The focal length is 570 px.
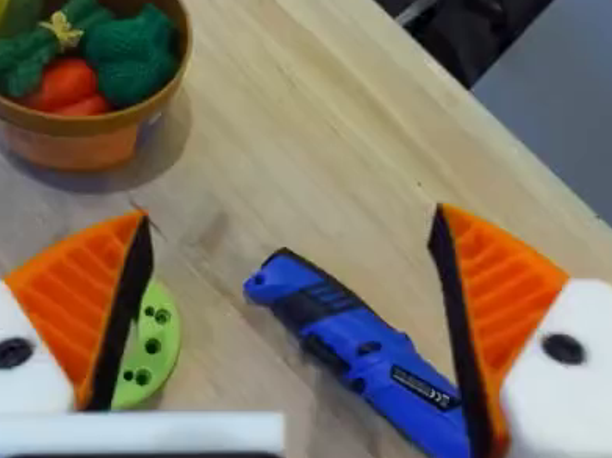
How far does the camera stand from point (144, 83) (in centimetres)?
34.8

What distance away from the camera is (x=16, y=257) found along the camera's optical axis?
0.36m

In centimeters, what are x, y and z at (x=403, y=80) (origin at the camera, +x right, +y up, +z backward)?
(8.9, 13.8, -52.8)

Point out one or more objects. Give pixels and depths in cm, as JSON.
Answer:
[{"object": "screwdriver", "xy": [360, 350], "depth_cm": 37.1}]

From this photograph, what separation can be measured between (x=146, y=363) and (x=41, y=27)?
0.22 m

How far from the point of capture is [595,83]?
123.6 centimetres

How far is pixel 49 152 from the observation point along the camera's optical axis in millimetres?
343

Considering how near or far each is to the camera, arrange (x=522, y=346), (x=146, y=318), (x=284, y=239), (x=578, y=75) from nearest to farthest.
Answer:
1. (x=522, y=346)
2. (x=146, y=318)
3. (x=284, y=239)
4. (x=578, y=75)

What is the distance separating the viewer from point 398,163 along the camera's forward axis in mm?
489

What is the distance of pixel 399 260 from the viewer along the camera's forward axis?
453 millimetres

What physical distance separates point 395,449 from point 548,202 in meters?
0.27

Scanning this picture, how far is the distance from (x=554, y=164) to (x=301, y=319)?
3.780ft

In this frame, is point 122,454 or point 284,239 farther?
point 284,239

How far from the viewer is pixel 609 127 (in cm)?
126.7

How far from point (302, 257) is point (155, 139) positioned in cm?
14.2

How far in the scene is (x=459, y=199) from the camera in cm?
49.5

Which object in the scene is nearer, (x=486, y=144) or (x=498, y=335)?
(x=498, y=335)

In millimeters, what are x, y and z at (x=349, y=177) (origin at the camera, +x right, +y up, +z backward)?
(35, 43, -469)
